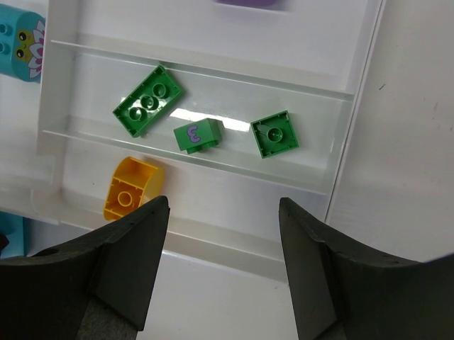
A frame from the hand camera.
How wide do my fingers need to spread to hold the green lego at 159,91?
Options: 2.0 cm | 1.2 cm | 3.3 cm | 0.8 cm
3.3 cm
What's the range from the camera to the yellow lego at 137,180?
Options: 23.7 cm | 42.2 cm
23.7 cm
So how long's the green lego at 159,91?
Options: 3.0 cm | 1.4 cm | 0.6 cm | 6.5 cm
6.5 cm
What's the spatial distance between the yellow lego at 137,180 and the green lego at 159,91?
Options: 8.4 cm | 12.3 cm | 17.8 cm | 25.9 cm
8.4 cm
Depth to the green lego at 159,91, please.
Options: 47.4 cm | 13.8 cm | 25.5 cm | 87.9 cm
25.5 cm
